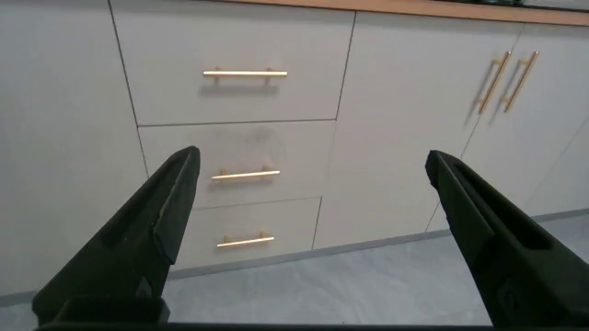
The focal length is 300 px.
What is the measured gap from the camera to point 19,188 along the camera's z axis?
55.9cm

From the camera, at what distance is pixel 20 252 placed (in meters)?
0.66

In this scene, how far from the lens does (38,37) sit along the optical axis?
0.42m

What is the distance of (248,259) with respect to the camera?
0.91 m

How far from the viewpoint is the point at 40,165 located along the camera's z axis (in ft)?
1.77

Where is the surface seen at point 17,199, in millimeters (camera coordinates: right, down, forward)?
(-532, 66, 572)

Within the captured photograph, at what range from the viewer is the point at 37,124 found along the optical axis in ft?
1.62

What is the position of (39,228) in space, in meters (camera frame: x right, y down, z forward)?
(-0.536, 0.134, 0.626)

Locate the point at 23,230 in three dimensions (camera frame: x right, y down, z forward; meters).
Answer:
(-0.564, 0.136, 0.620)

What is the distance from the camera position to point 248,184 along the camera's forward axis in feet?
2.37

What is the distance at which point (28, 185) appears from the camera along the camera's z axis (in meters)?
0.56

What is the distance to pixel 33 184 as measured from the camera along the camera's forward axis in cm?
56.0
